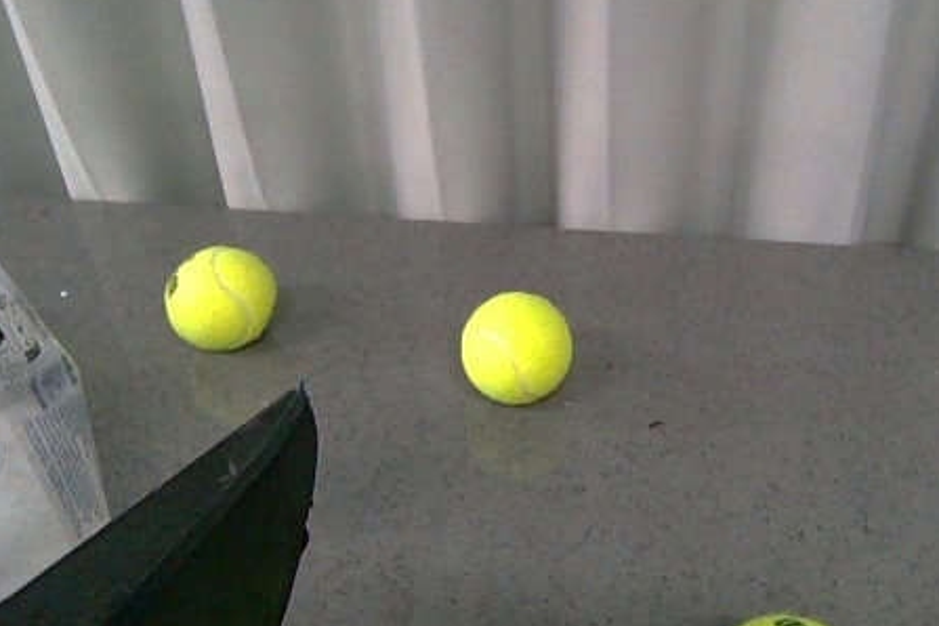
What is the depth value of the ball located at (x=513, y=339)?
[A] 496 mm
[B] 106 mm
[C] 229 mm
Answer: [A] 496 mm
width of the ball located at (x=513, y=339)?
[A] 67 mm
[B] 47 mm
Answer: [A] 67 mm
